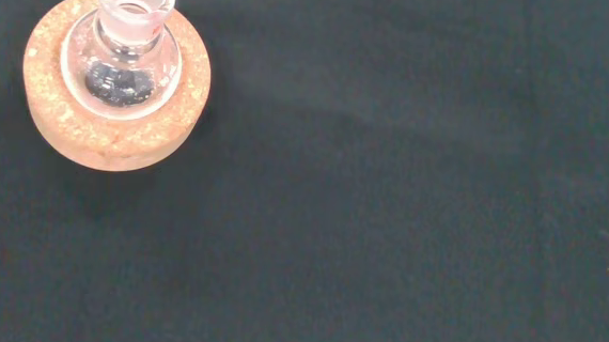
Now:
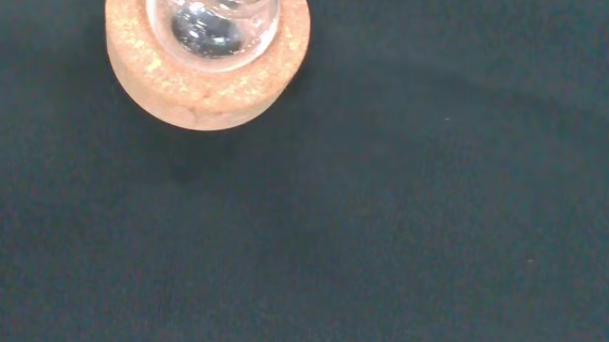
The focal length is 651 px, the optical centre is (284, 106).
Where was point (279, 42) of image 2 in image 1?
[182, 92]
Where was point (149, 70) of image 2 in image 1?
[62, 119]
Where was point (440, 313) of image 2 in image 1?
[330, 328]
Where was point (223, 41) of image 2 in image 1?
[132, 91]
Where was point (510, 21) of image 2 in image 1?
[396, 67]
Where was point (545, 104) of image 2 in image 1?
[427, 139]
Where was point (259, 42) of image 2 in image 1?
[164, 91]
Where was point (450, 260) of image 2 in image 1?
[340, 280]
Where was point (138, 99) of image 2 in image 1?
[55, 145]
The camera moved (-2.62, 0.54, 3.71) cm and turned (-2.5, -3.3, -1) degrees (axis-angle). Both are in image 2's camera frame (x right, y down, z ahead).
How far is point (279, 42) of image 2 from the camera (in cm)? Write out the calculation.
Same point in image 1: (182, 92)
Lens distortion: small
Corrected for the turn = (182, 92) rotated by (2.5, 3.3, 1) degrees = (220, 62)
Disparity in x = 220 - 279 = -59 px
Pixels from centre = 220 - 284 = -64 px
Depth = (focal length * move right - pixels from centre * move ahead) / disparity = (651 * (-2.62) - (-64) * 3.71) / (-59) = (-1705.62 - (-237.44)) / (-59) = -1468.18 / (-59) = 24.9 cm
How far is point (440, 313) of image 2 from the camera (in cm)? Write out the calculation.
Same point in image 1: (330, 328)
Lens distortion: small
Corrected for the turn = (330, 328) rotated by (2.5, 3.3, 1) degrees = (363, 299)
Disparity in x = 363 - 440 = -77 px
Pixels from centre = 363 - 284 = 79 px
Depth = (focal length * move right - pixels from centre * move ahead) / disparity = (651 * (-2.62) - 79 * 3.71) / (-77) = (-1705.62 - 293.09) / (-77) = -1998.71 / (-77) = 26.0 cm
